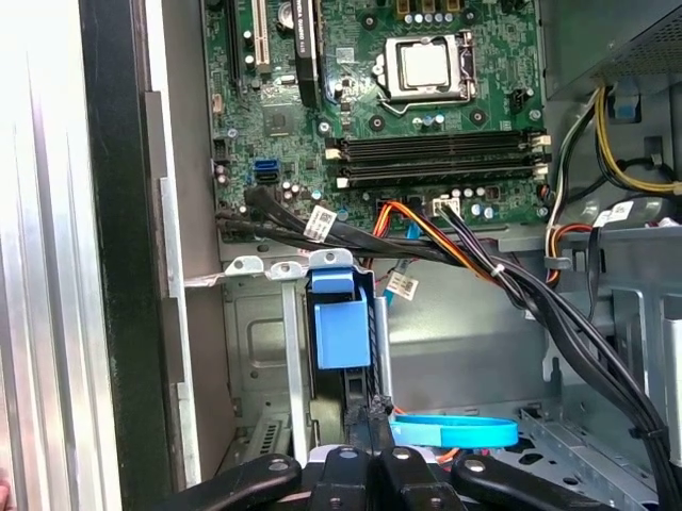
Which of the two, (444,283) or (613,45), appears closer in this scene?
(613,45)

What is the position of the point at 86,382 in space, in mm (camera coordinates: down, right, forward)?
(95, -196, 322)

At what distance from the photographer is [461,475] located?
0.106 metres

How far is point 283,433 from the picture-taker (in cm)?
28.8

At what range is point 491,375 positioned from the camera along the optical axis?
0.334m

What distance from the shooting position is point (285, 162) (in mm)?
307

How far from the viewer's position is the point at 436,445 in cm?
16.2

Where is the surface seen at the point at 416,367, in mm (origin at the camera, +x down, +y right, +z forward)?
(85, 59, 332)

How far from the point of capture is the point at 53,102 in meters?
0.317

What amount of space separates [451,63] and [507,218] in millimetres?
122

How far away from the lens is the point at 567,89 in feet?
1.013

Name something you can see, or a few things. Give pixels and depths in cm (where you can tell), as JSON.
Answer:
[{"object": "blue data cable", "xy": [453, 431]}, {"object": "disk", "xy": [341, 333], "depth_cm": 16.9}]

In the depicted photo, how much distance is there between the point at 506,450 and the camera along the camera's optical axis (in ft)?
0.915

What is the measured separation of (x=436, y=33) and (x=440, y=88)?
0.139ft

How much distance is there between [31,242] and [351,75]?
273 millimetres

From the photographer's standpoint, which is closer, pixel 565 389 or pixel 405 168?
pixel 405 168

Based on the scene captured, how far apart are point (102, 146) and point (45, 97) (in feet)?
0.772

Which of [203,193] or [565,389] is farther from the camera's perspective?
[565,389]
